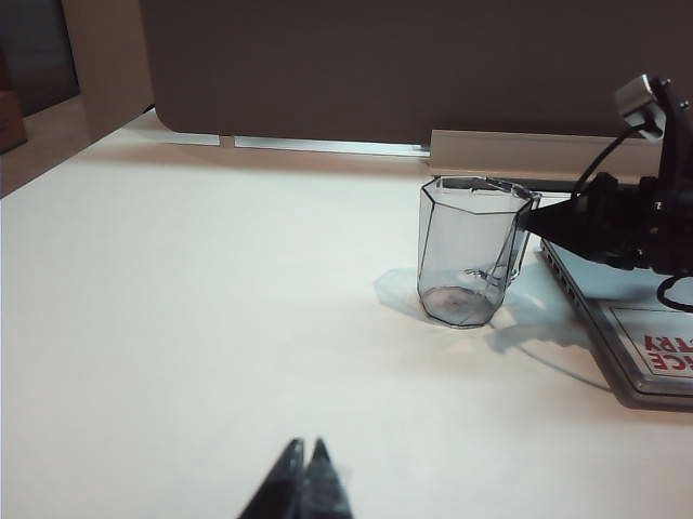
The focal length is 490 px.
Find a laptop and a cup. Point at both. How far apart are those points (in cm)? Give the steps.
Laptop: at (641, 337), depth ≈ 35.5 cm
Cup: at (472, 242), depth ≈ 35.1 cm
Gap across the image ≈ 14.0 cm
Depth gap = 35.5 − 35.1 = 0.4 cm
Straight-line distance = √(gap across the image² + depth gap²) = √(14.0² + 0.4²) = 14.0 cm
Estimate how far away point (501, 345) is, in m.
0.375
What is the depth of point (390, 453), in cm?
28.3
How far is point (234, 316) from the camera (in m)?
0.395
